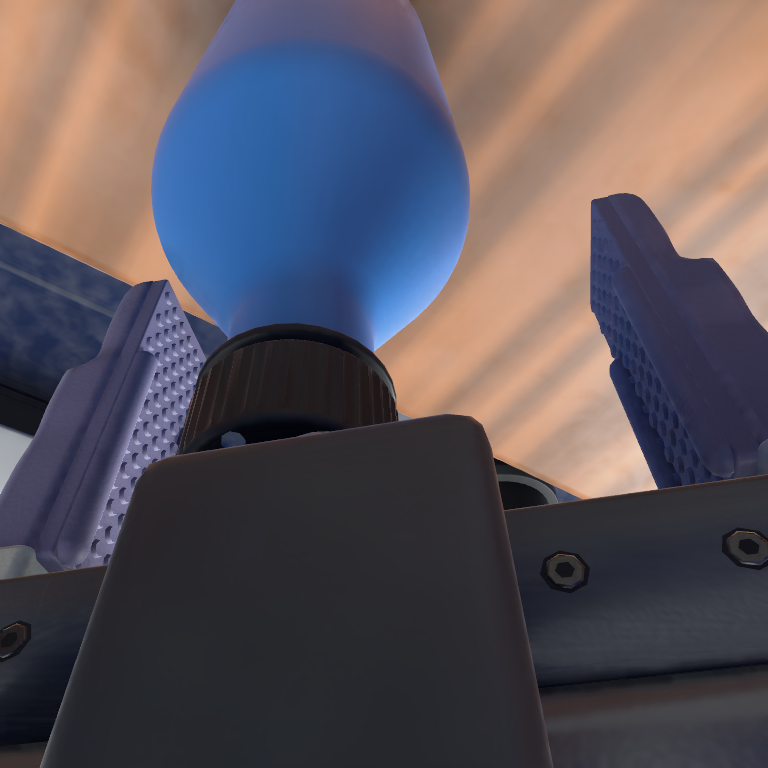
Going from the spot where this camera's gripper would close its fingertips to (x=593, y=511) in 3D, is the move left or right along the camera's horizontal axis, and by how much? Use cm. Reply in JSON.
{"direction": "right", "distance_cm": 2.3}

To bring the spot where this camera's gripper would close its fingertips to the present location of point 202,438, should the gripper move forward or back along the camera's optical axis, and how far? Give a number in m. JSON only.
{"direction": "back", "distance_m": 0.077}

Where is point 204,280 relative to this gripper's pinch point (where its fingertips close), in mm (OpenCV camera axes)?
(-32, 3, -36)

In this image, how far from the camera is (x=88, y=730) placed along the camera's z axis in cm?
4.2

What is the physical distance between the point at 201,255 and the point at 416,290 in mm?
40

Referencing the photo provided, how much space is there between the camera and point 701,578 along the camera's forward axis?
0.064 m

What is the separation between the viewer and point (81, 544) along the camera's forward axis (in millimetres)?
100

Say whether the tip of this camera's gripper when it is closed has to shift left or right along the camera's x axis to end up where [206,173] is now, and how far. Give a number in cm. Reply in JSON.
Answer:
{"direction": "left", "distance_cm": 3.2}

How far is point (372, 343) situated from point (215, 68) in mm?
65

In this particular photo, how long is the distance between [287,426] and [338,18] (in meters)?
0.103

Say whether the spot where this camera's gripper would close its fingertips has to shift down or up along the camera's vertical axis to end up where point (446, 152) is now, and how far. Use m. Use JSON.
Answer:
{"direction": "up", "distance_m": 0.024}

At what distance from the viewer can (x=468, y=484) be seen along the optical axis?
0.050 meters

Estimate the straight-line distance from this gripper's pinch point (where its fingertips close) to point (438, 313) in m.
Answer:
0.146

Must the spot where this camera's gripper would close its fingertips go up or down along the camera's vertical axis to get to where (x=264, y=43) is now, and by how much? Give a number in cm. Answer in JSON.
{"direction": "up", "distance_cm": 4.3}

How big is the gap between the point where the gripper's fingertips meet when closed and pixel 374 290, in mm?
44

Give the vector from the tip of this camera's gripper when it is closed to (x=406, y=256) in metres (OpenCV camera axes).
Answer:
(0.004, -0.001, -0.036)

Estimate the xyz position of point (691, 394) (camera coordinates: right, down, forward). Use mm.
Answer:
(44, 2, 96)

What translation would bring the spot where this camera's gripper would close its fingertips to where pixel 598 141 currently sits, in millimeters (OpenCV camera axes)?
(80, -69, 93)

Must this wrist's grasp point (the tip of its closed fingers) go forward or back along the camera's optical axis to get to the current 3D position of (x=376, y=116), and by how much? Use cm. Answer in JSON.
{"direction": "back", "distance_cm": 3.6}

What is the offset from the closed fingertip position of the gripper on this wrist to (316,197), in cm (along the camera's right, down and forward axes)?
(-1.1, -0.9, -4.5)
